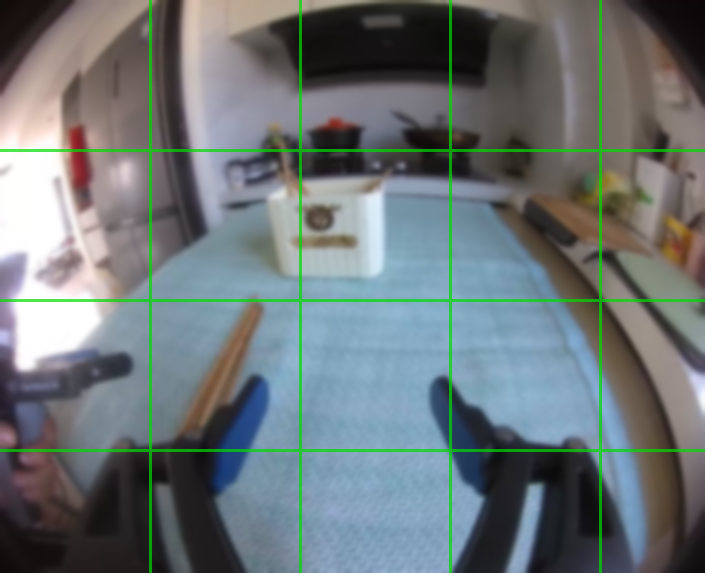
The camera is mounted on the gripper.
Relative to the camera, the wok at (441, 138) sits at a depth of 76.9 centimetres.
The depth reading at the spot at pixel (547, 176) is 73.5 centimetres.
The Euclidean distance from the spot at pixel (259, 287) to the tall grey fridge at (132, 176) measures 108.1 centimetres.
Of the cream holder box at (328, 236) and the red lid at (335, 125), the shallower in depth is the cream holder box.
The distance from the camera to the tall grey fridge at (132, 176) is 82.0 centimetres.
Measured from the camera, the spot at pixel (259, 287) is 39.5 centimetres away.
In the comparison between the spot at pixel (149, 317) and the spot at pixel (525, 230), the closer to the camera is the spot at pixel (149, 317).
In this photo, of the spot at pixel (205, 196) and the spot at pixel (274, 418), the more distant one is the spot at pixel (205, 196).
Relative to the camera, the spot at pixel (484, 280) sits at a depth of 36.5 centimetres.
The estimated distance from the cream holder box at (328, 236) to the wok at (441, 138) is 72.7 centimetres.
